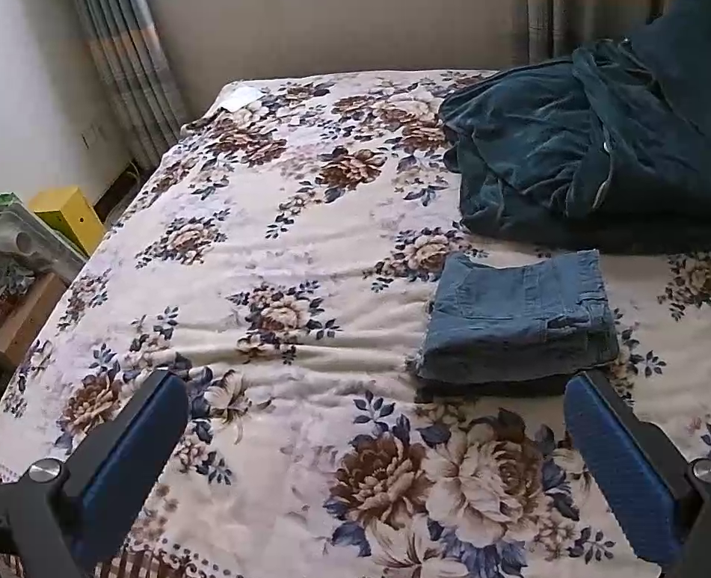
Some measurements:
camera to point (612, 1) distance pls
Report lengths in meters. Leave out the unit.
1.16
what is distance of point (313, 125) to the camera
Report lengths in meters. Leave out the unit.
1.29
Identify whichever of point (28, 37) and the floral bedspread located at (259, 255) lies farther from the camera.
point (28, 37)
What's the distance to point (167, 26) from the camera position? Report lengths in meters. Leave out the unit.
1.69
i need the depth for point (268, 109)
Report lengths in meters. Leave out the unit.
1.41
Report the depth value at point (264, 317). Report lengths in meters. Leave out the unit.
0.85
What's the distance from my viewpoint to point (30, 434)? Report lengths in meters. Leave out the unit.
0.73
